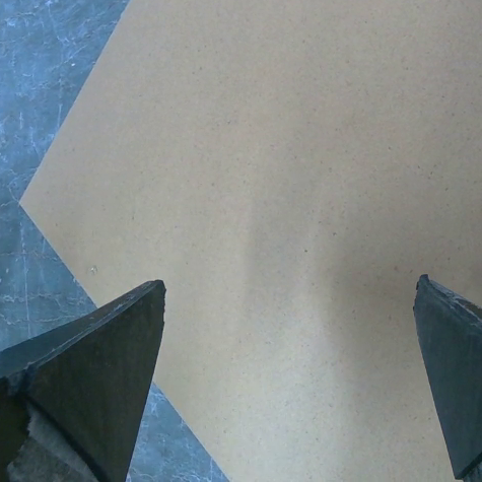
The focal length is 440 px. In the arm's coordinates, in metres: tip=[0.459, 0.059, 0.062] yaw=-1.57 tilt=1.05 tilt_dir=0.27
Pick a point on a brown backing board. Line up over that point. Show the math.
Brown backing board: at (318, 147)
Where the gripper would land: (338, 287)
Offset right in the picture ~ -0.009 m
Offset up in the picture ~ 0.065 m
Picture right, in the arm's axes = (cos(yaw), sin(yaw)) = (cos(-1.57), sin(-1.57)) = (0.001, -1.000)
Picture up, in the arm's axes = (-sin(yaw), cos(yaw)) = (1.000, 0.001)
Move = offset right * picture right + offset up * picture up = -0.009 * (0.001, -1.000) + 0.065 * (1.000, 0.001) = (0.065, 0.009) m
New position = tip + move = (0.459, 0.059) + (0.065, 0.009) = (0.524, 0.068) m
Length of the move = sqrt(0.065**2 + 0.009**2) = 0.066 m
Lined up before moving (within 0.02 m)? 0.066 >= 0.02, so no
